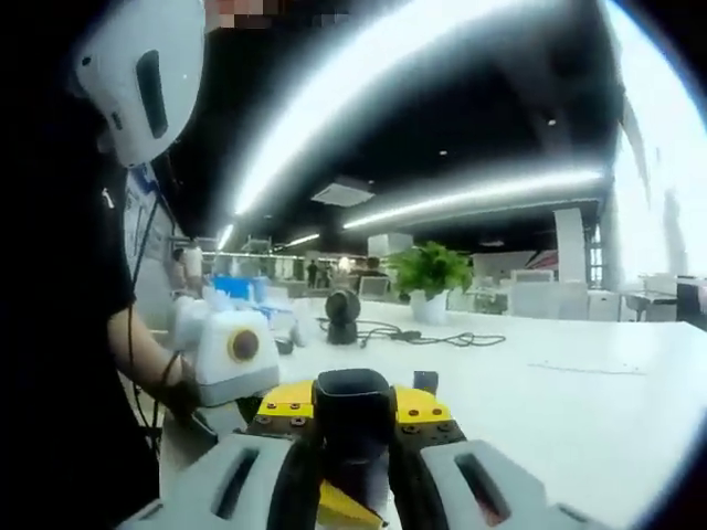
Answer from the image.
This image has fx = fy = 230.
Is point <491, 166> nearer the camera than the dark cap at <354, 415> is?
No

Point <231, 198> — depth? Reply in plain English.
Somewhere near 394 centimeters.

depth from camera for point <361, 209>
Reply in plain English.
Looks like 475 centimeters.

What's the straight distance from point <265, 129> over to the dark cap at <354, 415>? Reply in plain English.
That's roughly 301 centimeters.

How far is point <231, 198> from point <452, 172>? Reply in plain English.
approx 405 centimeters

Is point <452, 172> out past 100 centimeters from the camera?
Yes

